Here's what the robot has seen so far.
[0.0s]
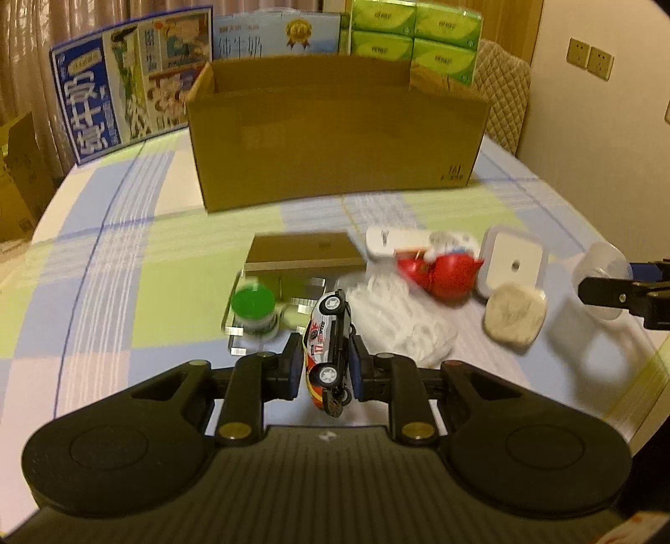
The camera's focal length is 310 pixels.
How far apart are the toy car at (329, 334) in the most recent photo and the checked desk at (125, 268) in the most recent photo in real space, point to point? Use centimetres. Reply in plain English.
About 23.2 cm apart.
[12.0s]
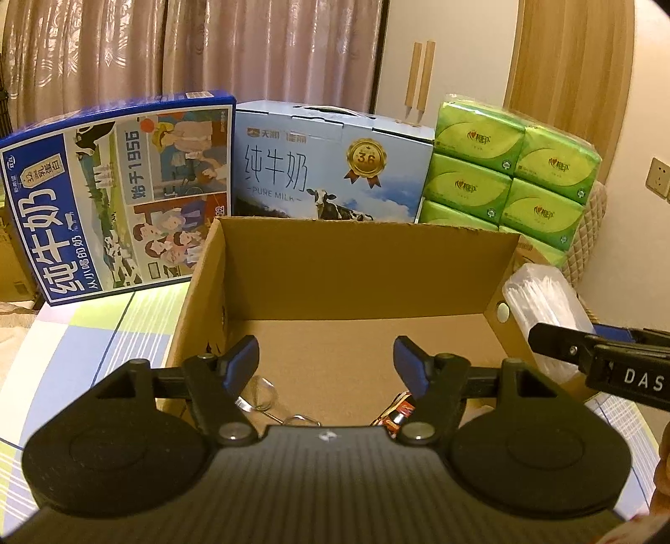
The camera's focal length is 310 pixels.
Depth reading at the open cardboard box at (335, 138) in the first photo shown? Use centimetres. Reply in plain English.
Approximately 29.2 cm.
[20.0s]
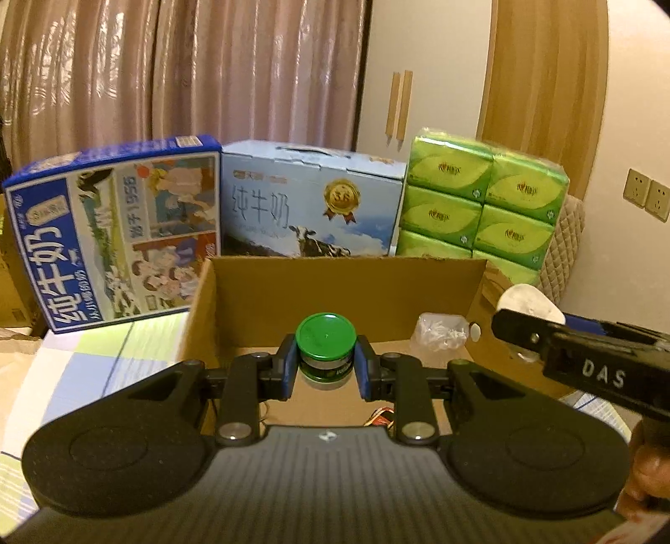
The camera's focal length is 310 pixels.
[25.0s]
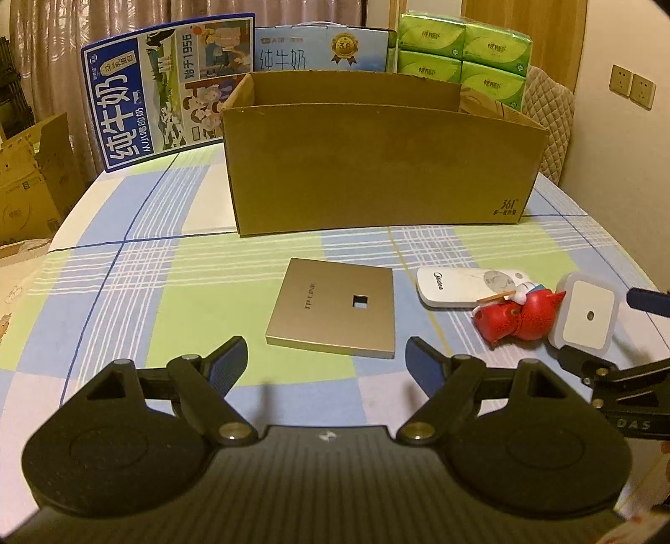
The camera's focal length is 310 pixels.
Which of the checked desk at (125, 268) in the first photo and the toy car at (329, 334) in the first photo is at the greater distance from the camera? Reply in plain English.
The more distant is the checked desk.
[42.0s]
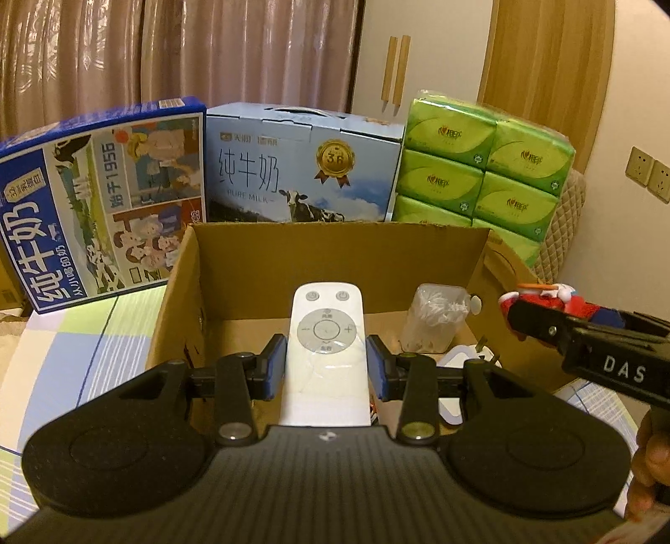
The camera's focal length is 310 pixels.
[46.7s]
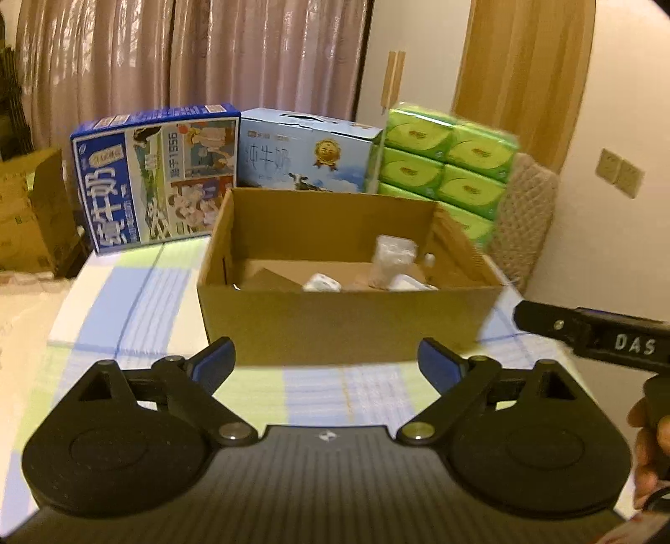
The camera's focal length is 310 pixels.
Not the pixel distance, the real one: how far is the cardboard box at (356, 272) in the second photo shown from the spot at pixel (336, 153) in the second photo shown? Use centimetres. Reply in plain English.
roughly 14.2 cm
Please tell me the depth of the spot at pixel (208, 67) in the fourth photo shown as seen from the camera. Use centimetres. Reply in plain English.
38.9 cm from the camera.
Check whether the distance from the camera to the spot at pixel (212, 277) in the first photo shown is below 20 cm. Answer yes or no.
no
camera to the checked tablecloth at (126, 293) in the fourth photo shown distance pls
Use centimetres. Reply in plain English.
Depth: 23.6 cm.
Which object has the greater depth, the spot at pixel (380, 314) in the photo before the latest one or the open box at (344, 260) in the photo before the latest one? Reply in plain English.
The spot at pixel (380, 314) in the photo before the latest one, by depth.
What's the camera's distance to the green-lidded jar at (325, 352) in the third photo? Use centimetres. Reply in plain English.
It's roughly 12.9 cm from the lens.
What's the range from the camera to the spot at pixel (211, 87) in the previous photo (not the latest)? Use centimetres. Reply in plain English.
Approximately 106.5 cm.
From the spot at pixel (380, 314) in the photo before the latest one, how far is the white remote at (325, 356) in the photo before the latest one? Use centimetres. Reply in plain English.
Around 24.3 cm.
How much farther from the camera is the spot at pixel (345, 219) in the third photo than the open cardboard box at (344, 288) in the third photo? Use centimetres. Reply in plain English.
The gap is 5.8 cm.
